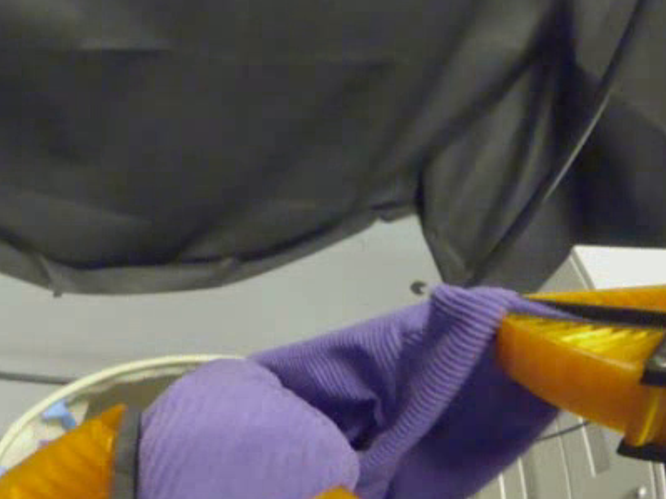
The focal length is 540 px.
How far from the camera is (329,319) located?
1428 millimetres

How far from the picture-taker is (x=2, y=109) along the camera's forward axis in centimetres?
78.8

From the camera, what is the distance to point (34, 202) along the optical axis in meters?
0.983

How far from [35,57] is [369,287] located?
109.4 centimetres

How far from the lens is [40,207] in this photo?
3.266ft

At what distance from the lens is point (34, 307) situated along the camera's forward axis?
3.559 ft

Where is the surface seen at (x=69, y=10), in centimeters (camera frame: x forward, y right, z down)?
(66.5, -39.2, -41.3)

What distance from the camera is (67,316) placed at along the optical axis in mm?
1120

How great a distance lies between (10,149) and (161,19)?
43.3cm

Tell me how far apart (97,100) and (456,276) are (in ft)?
3.756

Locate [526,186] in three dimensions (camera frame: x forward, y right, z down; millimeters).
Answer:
(1226, 473, -143)

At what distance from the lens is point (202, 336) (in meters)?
1.266

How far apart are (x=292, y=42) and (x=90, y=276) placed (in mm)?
781

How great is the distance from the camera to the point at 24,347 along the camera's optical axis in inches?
40.09

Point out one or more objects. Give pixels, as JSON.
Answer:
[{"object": "cloth", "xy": [247, 451]}]
